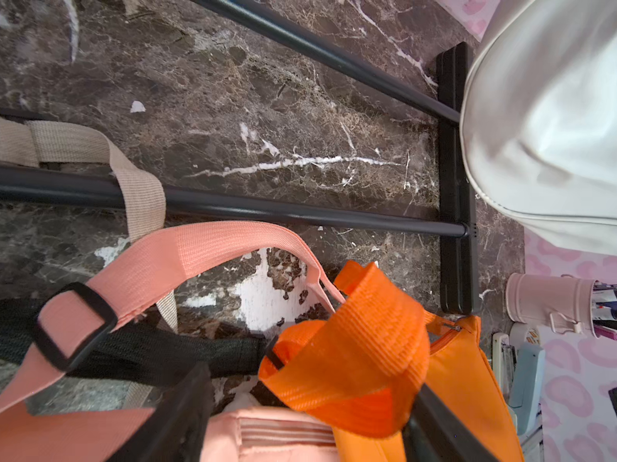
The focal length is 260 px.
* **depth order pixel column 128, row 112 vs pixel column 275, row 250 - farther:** pixel column 275, row 250
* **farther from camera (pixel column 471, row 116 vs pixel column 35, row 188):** pixel column 471, row 116
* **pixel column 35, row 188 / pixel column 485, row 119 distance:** 30.8 cm
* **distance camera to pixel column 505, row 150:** 21.5 cm
